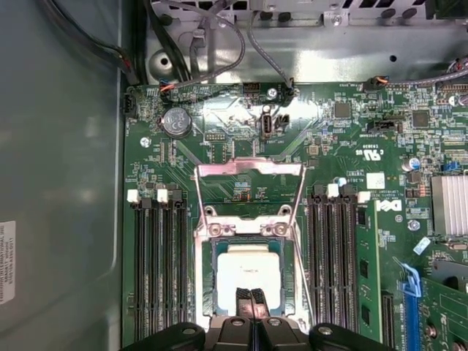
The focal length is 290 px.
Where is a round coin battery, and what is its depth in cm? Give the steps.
Location: (173, 121)
Opposite edges: (165, 111), (188, 134)
Span in the image = sqrt((188 - 165)^2 + (134 - 111)^2) = 33 px
Actual span: about 2.3 cm
Distance from the camera = focal length * actual span / span in the image = 290 * 2.3 / 33 = 20.2 cm
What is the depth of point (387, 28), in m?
0.23
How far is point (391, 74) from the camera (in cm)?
23.0
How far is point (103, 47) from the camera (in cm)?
16.2
